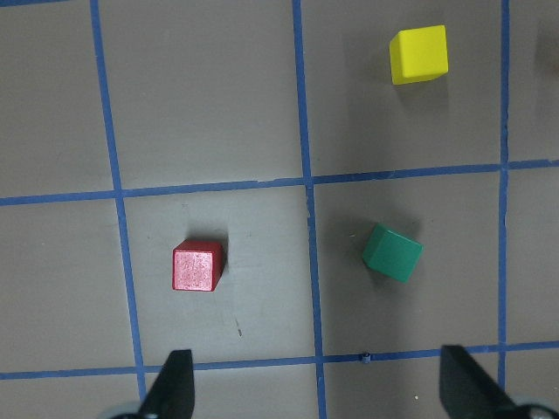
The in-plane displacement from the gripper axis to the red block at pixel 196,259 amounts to 11.4 cm left and 3.4 cm down.
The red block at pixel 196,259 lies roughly 33.0 cm from the fingertips.
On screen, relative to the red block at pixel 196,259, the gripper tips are lower.
